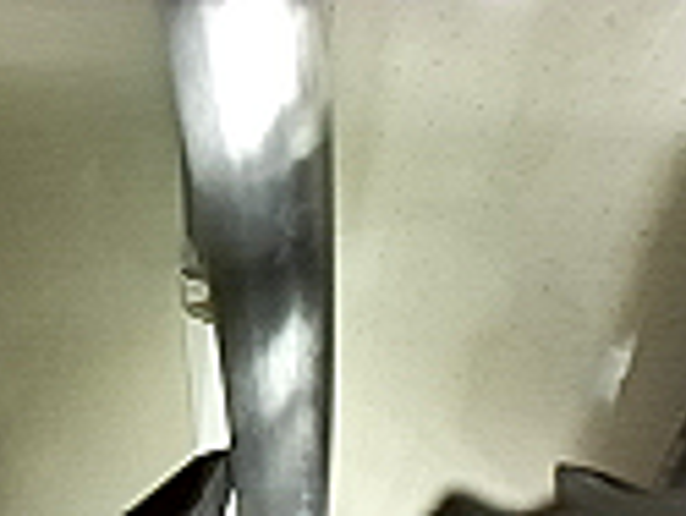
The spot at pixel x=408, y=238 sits 751mm from the camera.
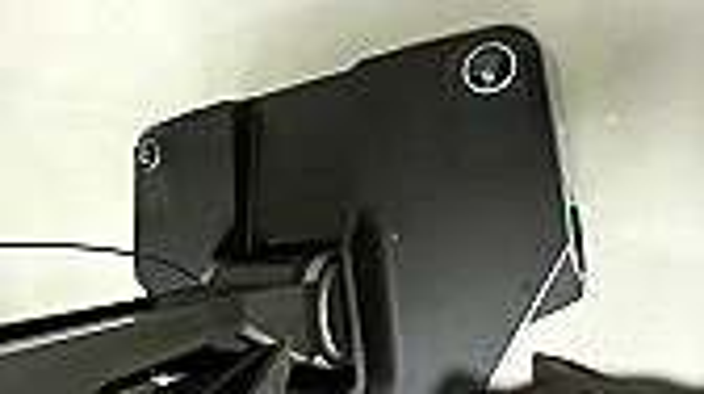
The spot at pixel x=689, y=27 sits 544mm from the camera.
